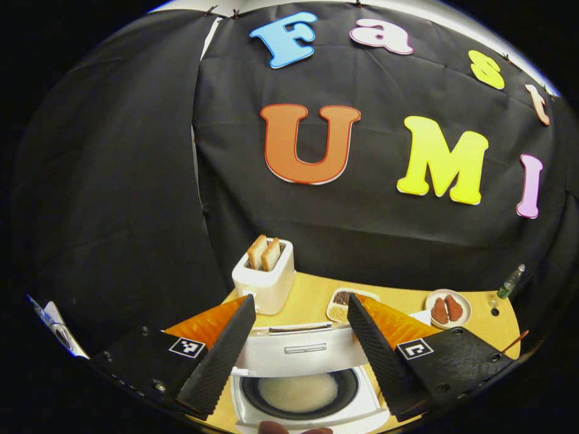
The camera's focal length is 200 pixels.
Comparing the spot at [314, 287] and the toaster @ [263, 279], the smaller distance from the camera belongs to the toaster @ [263, 279].
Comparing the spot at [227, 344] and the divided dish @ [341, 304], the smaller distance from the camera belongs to the spot at [227, 344].
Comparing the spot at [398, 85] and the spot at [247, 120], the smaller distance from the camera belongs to the spot at [398, 85].
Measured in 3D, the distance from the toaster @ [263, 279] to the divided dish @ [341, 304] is 265 mm.
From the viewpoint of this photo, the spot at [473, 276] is 534 mm away.
